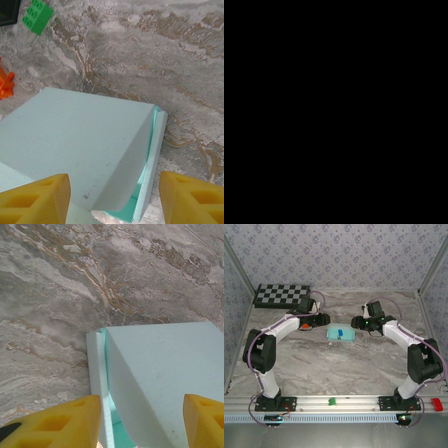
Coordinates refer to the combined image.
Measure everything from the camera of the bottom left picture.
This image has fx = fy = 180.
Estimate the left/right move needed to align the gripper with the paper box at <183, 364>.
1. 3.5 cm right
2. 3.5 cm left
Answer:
1
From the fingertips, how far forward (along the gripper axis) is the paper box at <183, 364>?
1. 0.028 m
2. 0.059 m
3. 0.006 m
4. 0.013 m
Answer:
2
